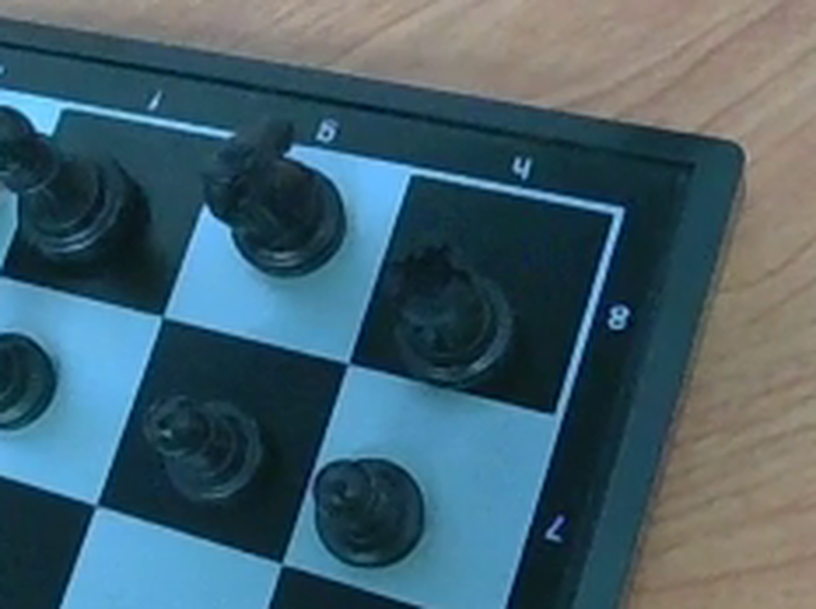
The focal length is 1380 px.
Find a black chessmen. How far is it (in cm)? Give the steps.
Position in the image: (285, 204)
Edge pixels: (231, 236), (315, 173)
Span in the image = √((315 − 231)² + (236 − 173)²) = 105 px
Real span ≈ 1.6 cm
Distance = focal length × real span ÷ span in the image = 1380 × 1.6 ÷ 105 = 21.0 cm
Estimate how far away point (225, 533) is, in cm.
20.5
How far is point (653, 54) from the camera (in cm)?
22.2
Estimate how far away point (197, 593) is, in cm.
20.4
